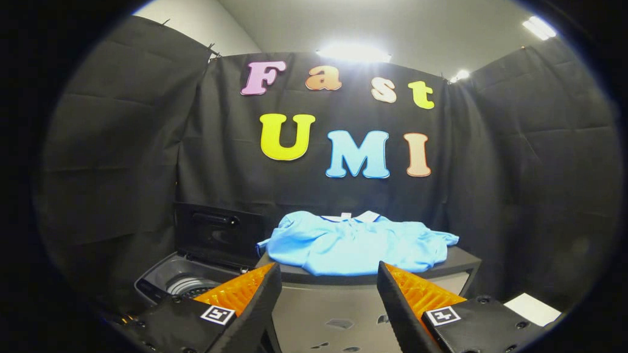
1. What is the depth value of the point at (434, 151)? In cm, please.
107.3 centimetres
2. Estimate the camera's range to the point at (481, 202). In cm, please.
79.0 centimetres
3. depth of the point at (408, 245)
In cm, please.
30.0 centimetres
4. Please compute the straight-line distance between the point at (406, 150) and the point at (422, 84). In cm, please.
62.5 centimetres
